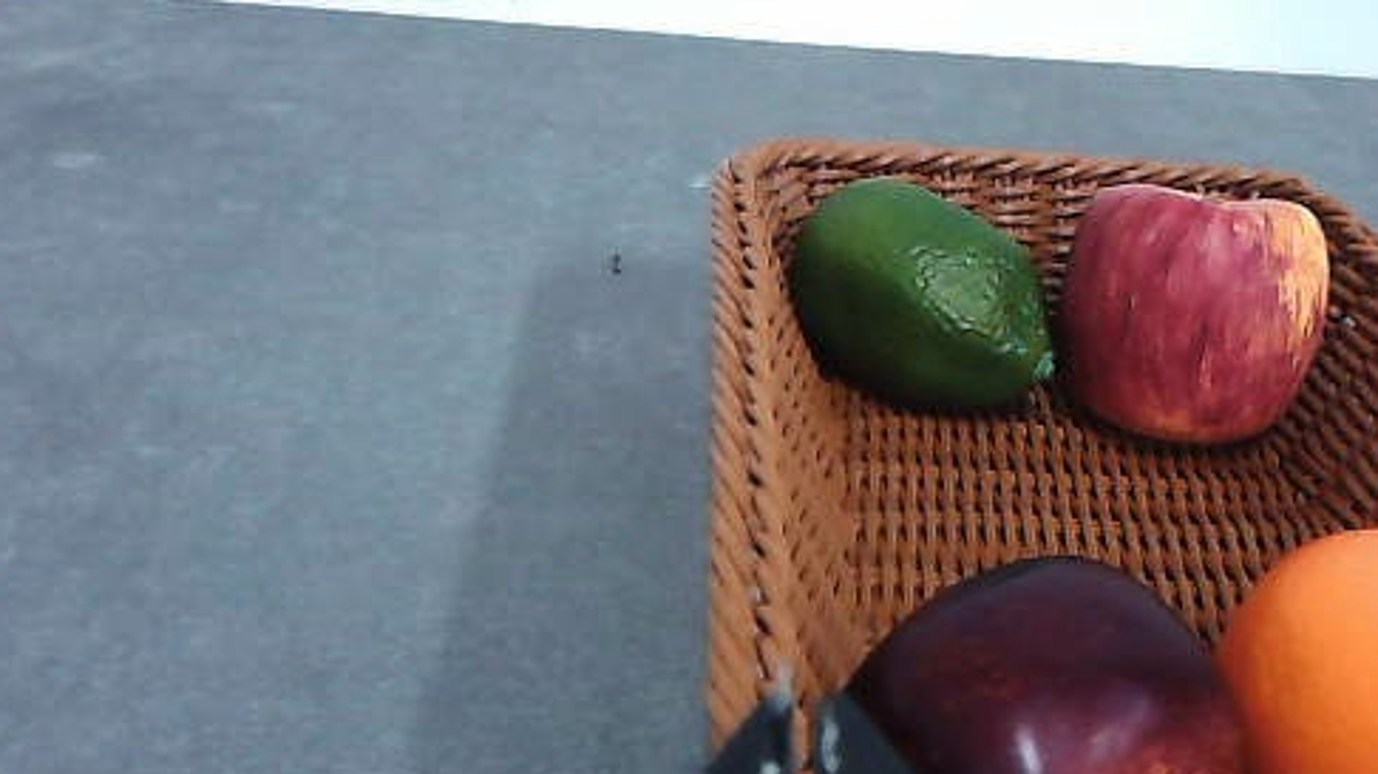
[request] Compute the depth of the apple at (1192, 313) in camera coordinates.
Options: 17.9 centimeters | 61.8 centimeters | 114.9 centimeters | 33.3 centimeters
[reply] 33.3 centimeters
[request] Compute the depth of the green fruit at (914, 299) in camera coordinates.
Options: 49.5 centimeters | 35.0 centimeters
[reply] 35.0 centimeters
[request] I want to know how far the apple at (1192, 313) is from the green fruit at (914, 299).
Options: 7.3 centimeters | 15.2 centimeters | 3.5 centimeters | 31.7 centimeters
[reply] 7.3 centimeters
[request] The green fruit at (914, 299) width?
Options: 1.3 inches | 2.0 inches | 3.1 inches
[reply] 3.1 inches
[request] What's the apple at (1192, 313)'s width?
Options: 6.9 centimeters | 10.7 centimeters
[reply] 6.9 centimeters
